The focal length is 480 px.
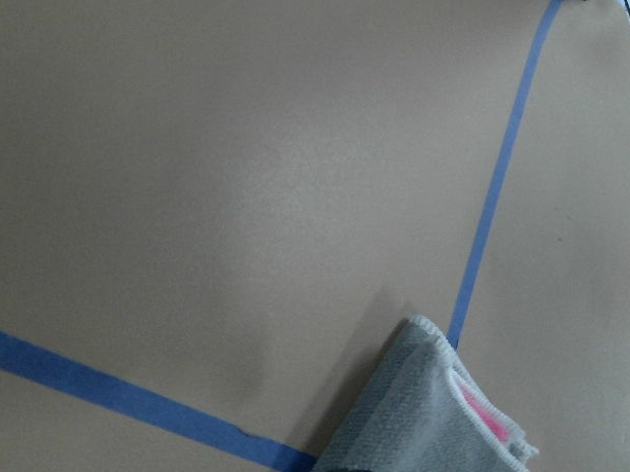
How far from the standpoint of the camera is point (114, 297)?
0.166 meters

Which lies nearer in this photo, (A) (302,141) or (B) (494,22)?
(A) (302,141)

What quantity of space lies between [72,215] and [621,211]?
1.274 ft

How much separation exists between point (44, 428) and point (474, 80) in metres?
0.275

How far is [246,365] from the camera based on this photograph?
0.626 feet

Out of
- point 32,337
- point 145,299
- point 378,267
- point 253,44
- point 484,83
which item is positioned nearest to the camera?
point 32,337

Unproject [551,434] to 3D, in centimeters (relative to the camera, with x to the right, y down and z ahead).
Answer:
(15.0, 12.6, 30.1)

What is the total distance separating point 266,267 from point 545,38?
273 mm

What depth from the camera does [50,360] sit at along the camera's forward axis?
154mm

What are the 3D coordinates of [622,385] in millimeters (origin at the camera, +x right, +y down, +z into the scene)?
(230, 112, 354)

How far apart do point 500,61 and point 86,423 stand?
0.298 m

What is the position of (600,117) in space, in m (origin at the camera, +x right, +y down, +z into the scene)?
(0.222, -0.092, 0.370)

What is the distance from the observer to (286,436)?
0.198 metres

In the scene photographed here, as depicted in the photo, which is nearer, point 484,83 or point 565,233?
point 484,83

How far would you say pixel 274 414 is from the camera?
7.70 inches

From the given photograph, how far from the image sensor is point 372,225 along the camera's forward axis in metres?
0.234

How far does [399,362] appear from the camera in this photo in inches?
9.02

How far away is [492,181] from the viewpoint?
28.9cm

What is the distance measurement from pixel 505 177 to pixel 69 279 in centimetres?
24.9

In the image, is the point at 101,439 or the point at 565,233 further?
the point at 565,233

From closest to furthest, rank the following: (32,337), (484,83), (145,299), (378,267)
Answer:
(32,337) < (145,299) < (378,267) < (484,83)

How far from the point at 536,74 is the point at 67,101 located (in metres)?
0.293

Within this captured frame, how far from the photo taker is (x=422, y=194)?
255 mm
